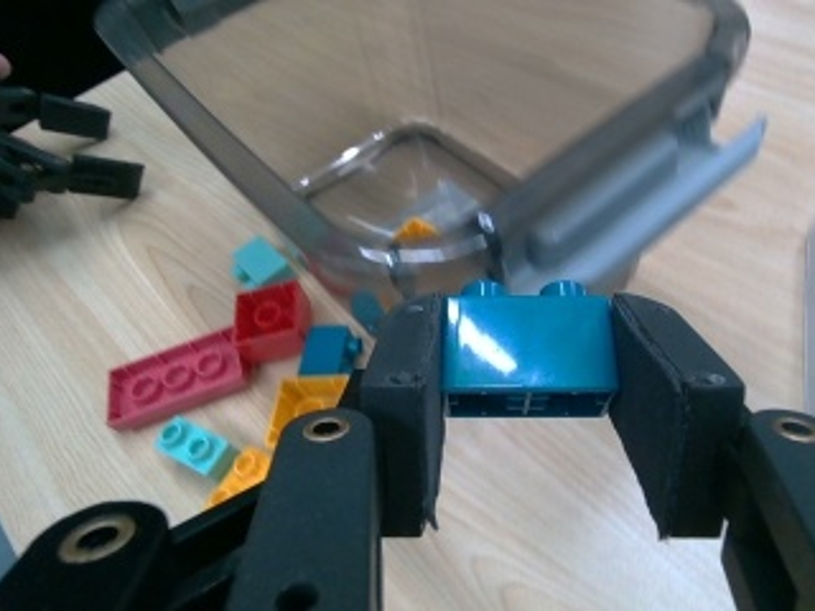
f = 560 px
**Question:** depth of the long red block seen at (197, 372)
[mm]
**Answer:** The camera is 261mm from the long red block seen at (197, 372).

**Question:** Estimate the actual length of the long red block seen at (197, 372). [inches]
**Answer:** It comes to about 2.5in.

